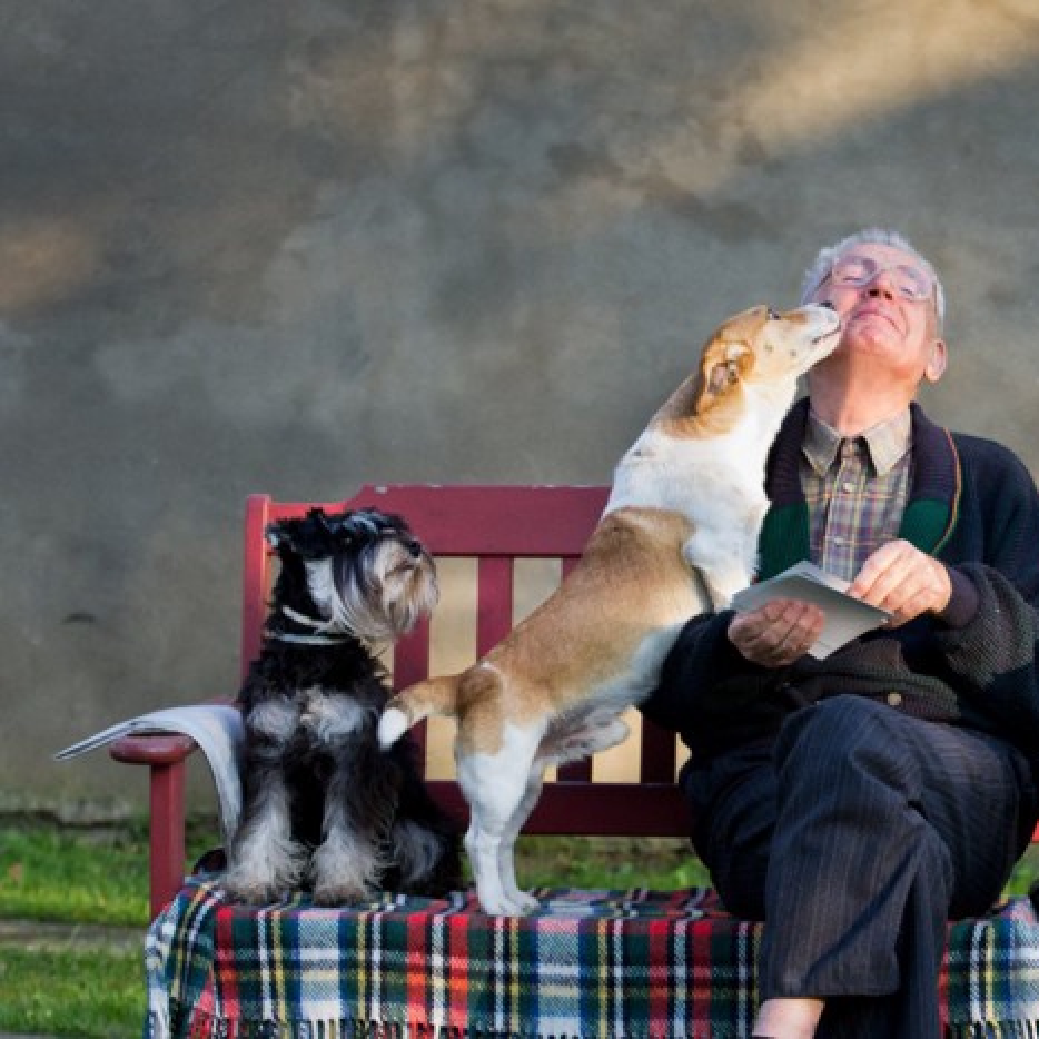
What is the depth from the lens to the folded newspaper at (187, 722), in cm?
835.2
